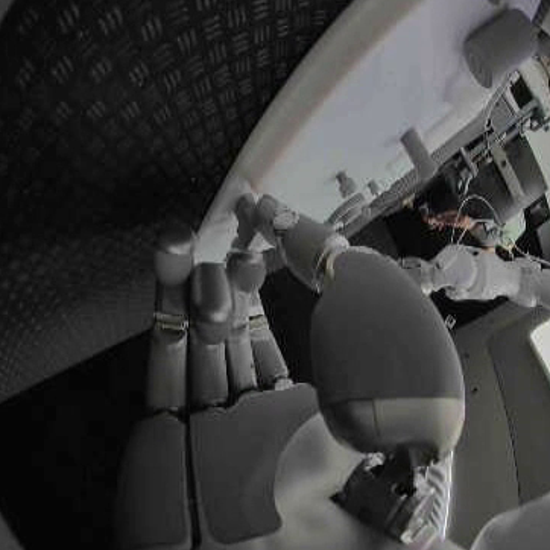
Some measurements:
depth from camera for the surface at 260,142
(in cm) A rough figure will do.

9 cm

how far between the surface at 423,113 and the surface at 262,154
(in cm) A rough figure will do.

14 cm

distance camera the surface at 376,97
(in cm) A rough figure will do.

8 cm

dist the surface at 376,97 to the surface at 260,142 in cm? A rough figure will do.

6 cm

